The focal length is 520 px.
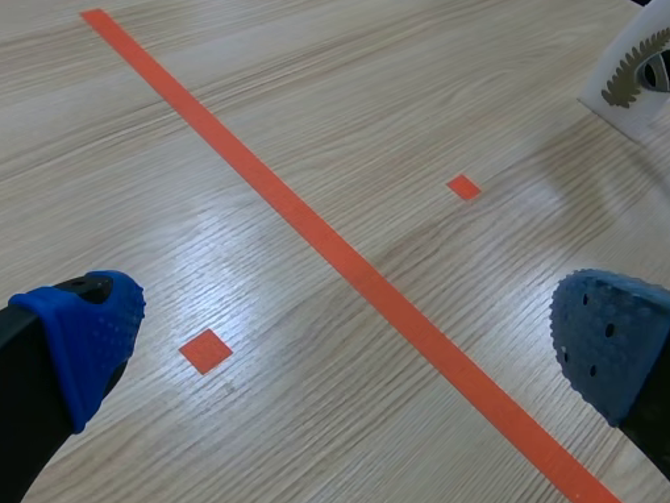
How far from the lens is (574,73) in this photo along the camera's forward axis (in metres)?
0.494

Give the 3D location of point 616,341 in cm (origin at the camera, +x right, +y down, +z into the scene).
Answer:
(4.9, 1.6, 9.2)

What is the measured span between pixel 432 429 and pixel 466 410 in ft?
0.074

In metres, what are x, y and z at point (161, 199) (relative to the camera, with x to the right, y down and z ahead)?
(-0.109, -0.032, 0.319)

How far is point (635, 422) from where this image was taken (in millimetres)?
90

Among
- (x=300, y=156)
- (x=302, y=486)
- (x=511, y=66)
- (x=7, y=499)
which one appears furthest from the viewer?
(x=511, y=66)

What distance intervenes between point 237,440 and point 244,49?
1.073 ft

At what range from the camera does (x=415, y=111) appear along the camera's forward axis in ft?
1.375

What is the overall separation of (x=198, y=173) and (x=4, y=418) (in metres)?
0.282

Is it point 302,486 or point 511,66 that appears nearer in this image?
point 302,486

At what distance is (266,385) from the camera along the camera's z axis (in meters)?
0.256

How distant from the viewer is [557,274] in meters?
0.334

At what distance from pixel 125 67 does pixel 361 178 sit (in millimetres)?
205

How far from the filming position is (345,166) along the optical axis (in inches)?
14.41

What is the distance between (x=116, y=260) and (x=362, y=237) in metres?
0.147

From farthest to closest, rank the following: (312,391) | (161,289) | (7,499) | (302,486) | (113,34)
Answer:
(113,34), (161,289), (312,391), (302,486), (7,499)

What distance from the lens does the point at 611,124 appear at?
45.0 cm

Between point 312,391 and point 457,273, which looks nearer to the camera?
point 312,391

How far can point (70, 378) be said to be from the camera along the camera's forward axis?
3.28 inches

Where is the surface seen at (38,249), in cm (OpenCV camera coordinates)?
(-16.7, -0.1, 28.2)

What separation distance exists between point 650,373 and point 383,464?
0.177 m

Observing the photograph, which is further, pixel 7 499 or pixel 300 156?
pixel 300 156

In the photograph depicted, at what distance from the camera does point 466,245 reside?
338 millimetres
